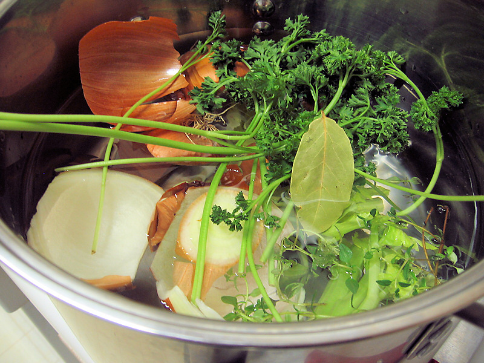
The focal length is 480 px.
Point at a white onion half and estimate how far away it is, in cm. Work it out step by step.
Pixel: (79, 221)
Edge pixels: (27, 239), (154, 208)
Apparent size = √((154 − 27)² + (239 − 208)²) = 131 px
True size ≈ 7.6 cm
Distance from the camera = focal length × true size ÷ apparent size = 480 × 7.6 ÷ 131 = 27.8 cm
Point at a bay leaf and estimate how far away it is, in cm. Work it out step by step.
Pixel: (322, 174)
Edge pixels: (316, 231), (328, 117)
Apparent size = √((328 − 316)² + (231 − 117)²) = 115 px
True size ≈ 6.0 cm
Distance from the camera = focal length × true size ÷ apparent size = 480 × 6.0 ÷ 115 = 25.0 cm
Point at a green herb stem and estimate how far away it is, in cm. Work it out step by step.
Pixel: (160, 160)
Edge pixels: (54, 169), (261, 153)
Apparent size = √((261 − 54)² + (169 − 153)²) = 208 px
True size ≈ 12.1 cm
Distance from the camera = focal length × true size ÷ apparent size = 480 × 12.1 ÷ 208 = 27.9 cm
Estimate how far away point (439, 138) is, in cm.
31.1
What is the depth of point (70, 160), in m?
0.30
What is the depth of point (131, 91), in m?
0.31
